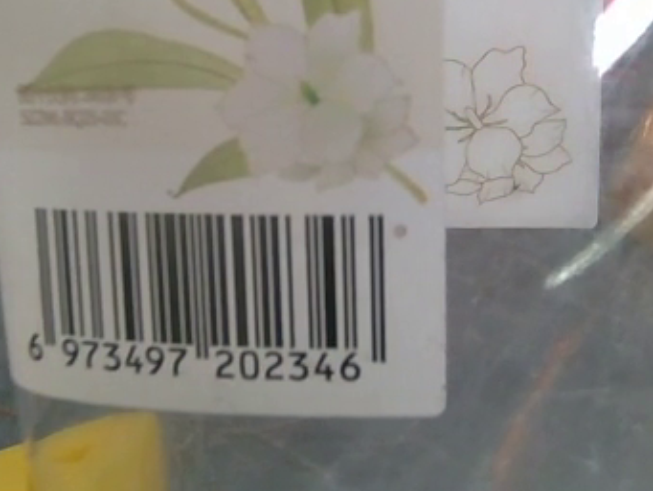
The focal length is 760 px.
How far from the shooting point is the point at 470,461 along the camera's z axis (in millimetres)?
239

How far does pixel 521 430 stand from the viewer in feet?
0.789

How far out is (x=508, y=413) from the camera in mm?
242

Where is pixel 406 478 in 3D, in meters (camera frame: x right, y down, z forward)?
(0.025, 0.072, 0.239)

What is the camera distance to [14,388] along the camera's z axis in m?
0.254

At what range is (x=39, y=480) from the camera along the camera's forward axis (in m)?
0.080

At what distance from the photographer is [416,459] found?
0.241m

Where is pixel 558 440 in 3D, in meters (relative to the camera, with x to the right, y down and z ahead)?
(0.074, 0.062, 0.239)

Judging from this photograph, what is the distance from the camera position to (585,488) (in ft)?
0.773

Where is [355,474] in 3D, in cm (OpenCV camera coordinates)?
(0.9, 7.0, 23.9)

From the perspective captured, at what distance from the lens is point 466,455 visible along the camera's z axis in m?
0.240

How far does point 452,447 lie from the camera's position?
241 mm
